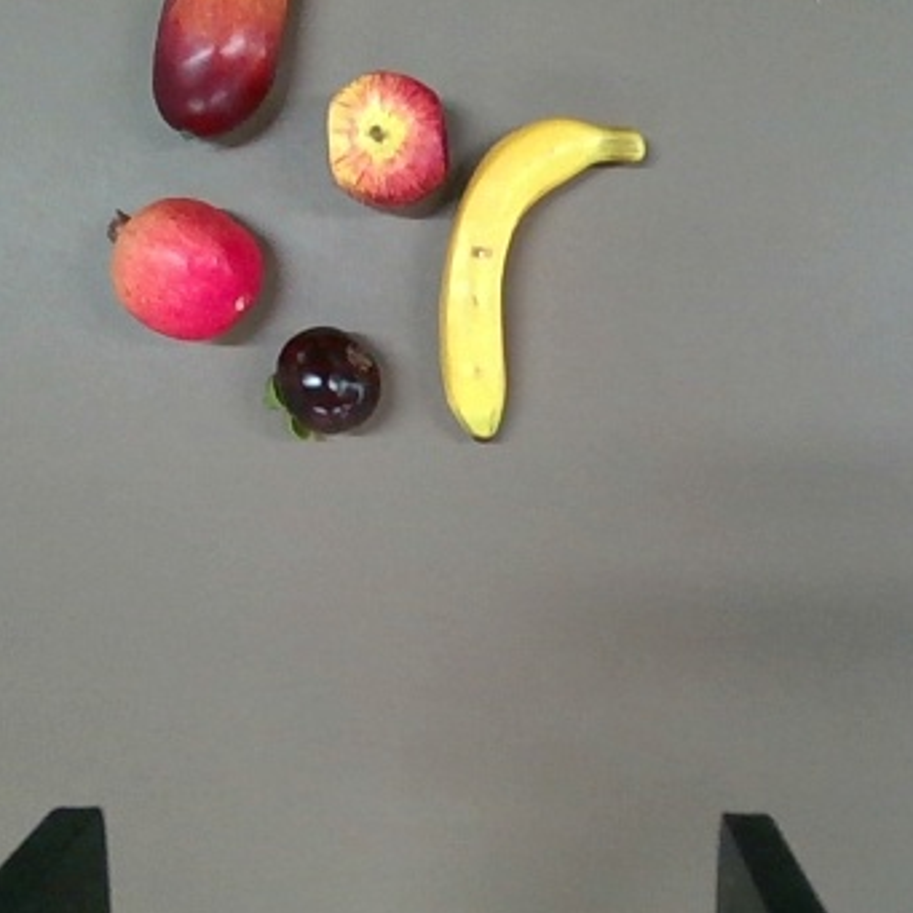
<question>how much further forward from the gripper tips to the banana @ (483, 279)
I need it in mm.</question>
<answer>423 millimetres.</answer>
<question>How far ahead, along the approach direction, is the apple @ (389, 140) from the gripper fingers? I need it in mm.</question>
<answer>396 millimetres.</answer>
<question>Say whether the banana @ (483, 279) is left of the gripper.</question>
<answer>Nope.</answer>
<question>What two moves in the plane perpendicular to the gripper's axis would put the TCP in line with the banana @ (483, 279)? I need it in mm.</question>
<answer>Right: 13 millimetres, up: 133 millimetres.</answer>
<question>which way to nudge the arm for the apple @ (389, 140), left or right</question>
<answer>Left.</answer>
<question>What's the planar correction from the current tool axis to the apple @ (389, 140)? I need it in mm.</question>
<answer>Left: 36 millimetres, up: 203 millimetres.</answer>
